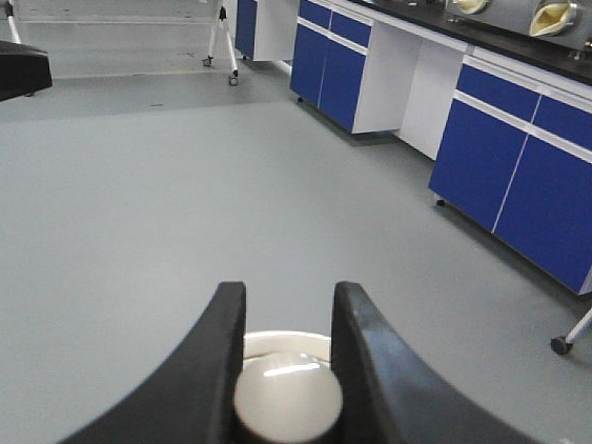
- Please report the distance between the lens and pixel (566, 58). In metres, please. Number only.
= 1.81
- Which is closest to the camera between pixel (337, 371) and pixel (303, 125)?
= pixel (337, 371)
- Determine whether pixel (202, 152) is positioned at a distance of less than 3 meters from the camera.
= Yes.
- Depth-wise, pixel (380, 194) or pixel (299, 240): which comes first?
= pixel (299, 240)
